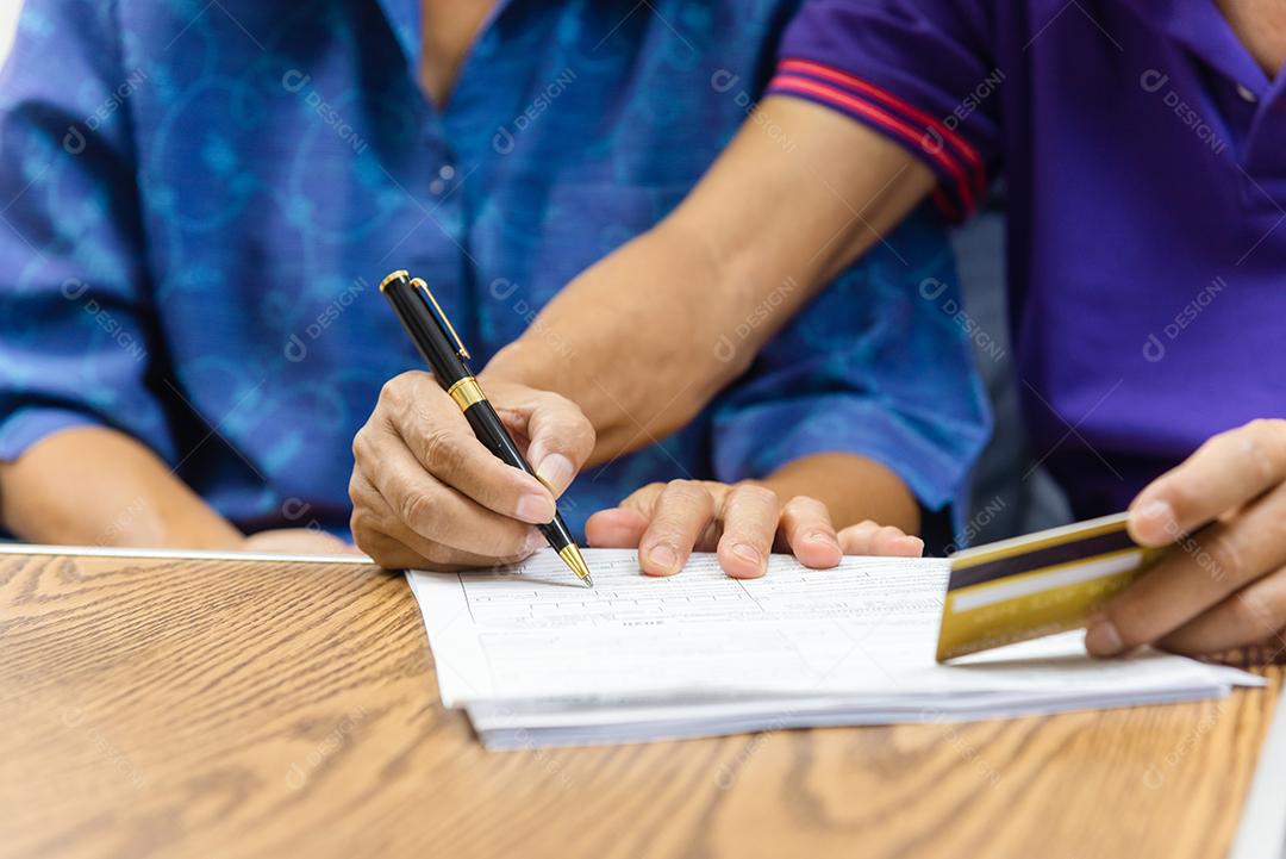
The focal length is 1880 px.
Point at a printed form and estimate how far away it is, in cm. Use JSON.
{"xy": [742, 652], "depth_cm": 60.1}
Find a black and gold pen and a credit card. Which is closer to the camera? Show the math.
Black and gold pen: at (467, 392), depth ≈ 71.4 cm
Credit card: at (1035, 585), depth ≈ 58.7 cm
Comparison: 58.7 < 71.4
Answer: credit card
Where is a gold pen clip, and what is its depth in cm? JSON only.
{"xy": [441, 317], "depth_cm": 73.3}
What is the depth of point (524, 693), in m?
0.57
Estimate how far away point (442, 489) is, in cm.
69.2
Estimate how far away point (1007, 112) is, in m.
0.97
